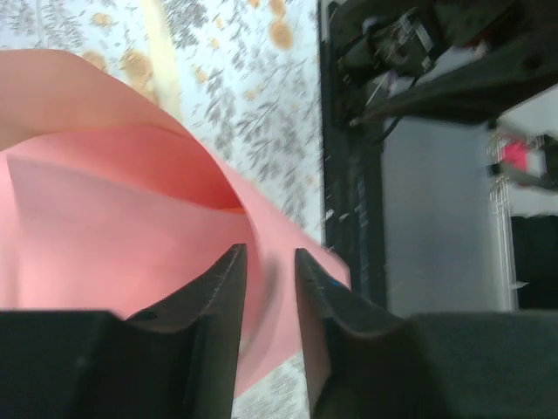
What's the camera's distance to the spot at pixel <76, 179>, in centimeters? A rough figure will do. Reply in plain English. The spot at pixel <76, 179> lies at roughly 28 centimeters from the camera.
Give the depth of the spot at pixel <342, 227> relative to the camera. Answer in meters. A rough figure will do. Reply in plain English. In this image, the depth of the spot at pixel <342, 227> is roughly 0.48 meters.
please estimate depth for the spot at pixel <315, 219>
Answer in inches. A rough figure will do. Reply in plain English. Relative to the camera, the spot at pixel <315, 219> sits at a depth of 18 inches.
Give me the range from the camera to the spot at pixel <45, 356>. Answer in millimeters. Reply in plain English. From the viewpoint of this photo, the spot at pixel <45, 356> is 31 millimeters away.
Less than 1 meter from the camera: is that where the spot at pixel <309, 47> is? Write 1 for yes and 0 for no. 1
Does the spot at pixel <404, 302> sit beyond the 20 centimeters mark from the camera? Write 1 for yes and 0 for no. 1
